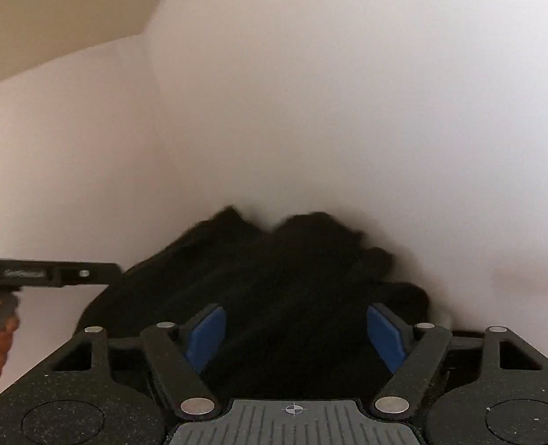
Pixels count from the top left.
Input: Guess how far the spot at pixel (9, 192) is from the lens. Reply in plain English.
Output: Roughly 0.318 metres from the viewpoint.
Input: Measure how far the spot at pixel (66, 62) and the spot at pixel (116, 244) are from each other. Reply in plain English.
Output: Roughly 0.253 metres in a straight line.
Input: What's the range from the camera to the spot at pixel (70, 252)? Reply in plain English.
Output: That's 0.357 metres.
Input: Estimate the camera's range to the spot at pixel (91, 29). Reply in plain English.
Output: Somewhere near 0.327 metres.
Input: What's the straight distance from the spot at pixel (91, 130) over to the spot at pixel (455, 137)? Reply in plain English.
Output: Roughly 0.393 metres.
